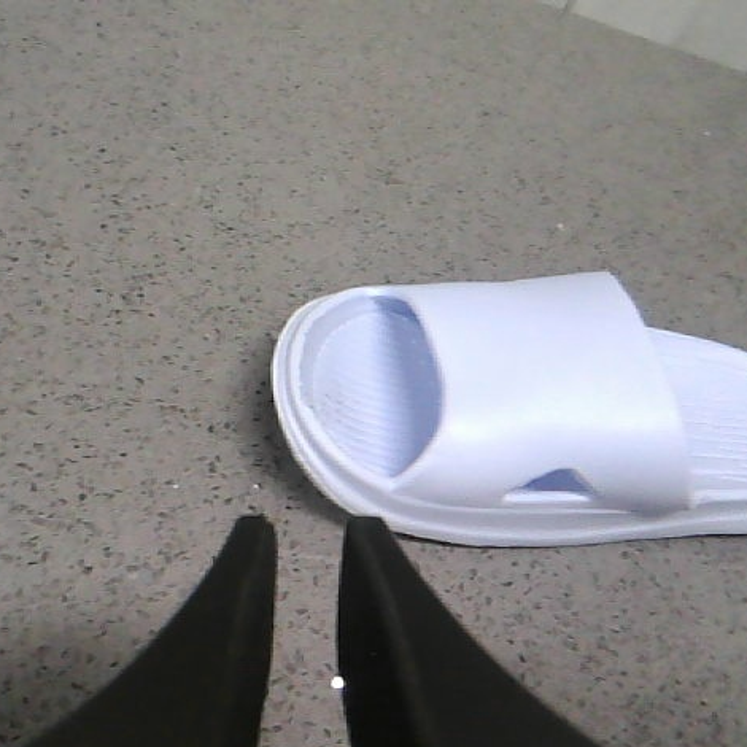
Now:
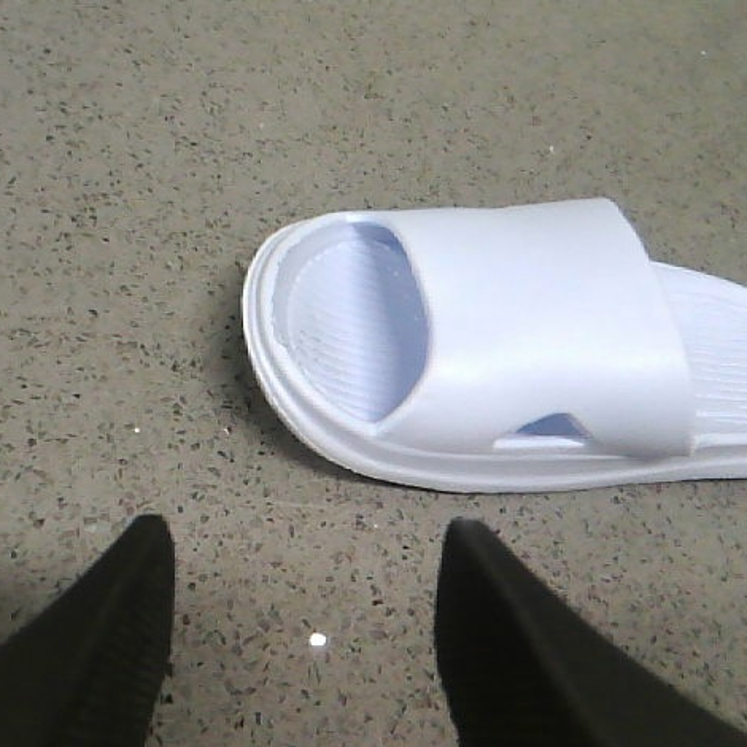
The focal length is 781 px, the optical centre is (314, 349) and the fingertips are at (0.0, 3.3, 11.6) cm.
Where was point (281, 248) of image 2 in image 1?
[308, 320]
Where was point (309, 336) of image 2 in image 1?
[332, 399]
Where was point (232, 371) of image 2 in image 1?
[262, 432]
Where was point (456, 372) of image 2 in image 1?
[467, 431]
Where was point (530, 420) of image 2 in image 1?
[536, 475]
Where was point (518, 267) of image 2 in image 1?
[524, 334]
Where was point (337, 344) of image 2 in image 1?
[359, 406]
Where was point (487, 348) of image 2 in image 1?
[495, 408]
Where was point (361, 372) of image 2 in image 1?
[381, 432]
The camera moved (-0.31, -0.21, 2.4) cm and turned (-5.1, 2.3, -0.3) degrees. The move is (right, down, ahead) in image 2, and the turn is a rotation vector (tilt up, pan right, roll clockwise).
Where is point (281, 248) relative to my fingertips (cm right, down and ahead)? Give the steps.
Match in image 1: (308, 320)
Lens distortion: small
With the camera's turn undone = (308, 320) rotated by (5.1, -2.3, 0.3) degrees = (277, 250)
Disparity in x = 277 − 281 = -4 px, too small to triangulate
Estimated depth ≈ 23.1 cm
Right of the camera = (x − centre x) × depth / focal length = (281 − 314) × 23.1 / 781 = -1.0 cm
Down from the camera = (y − centre y) × depth / focal length = (248 − 349) × 23.1 / 781 = -3.0 cm
From the fingertips = (right, down, depth) − fingertips = (-1.0, -3.0, 23.1) − (0.0, 3.3, 11.6) = (-1.0, -6.3, 11.5) cm
Between the fingers? no
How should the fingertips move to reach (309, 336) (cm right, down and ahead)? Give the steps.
Match in image 1: (332, 399)
Lens distortion: small
With the camera's turn undone = (332, 399) rotated by (5.1, -2.3, 0.3) degrees = (301, 329)
Disparity in x = 301 − 309 = -8 px, too small to triangulate
Estimated depth ≈ 22.4 cm
Right of the camera = (x − centre x) × depth / focal length = (309 − 314) × 22.4 / 781 = -0.1 cm
Down from the camera = (y − centre y) × depth / focal length = (336 − 349) × 22.4 / 781 = -0.4 cm
From the fingertips = (right, down, depth) − fingertips = (-0.1, -0.4, 22.4) − (0.0, 3.3, 11.6) = (-0.1, -3.7, 10.8) cm
Between the fingers? no
